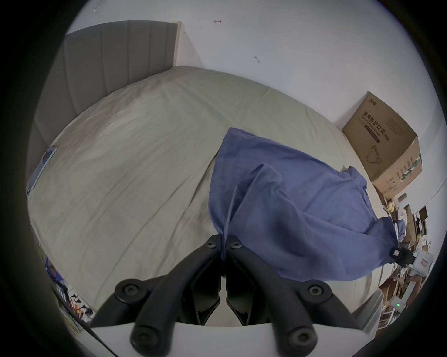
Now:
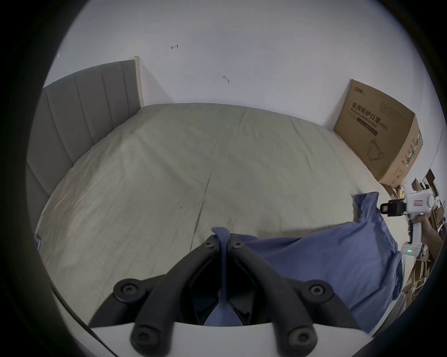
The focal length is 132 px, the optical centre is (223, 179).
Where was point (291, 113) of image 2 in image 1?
[307, 103]
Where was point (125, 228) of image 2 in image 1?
[166, 130]
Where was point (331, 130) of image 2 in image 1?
[340, 129]
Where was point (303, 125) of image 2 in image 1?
[315, 115]
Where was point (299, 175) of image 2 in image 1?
[302, 139]
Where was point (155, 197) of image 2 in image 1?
[195, 117]
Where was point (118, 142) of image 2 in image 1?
[157, 84]
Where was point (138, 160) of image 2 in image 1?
[179, 96]
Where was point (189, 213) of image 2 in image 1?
[221, 130]
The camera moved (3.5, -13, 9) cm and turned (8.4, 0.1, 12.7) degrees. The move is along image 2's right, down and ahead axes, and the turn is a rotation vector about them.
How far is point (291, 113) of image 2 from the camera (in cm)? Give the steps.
In image 1: (307, 103)
Lens distortion: too large to triangulate
Depth ≈ 78.5 cm
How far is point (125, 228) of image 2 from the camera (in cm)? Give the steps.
In image 1: (166, 130)
Lens distortion: too large to triangulate
Depth ≈ 18.8 cm
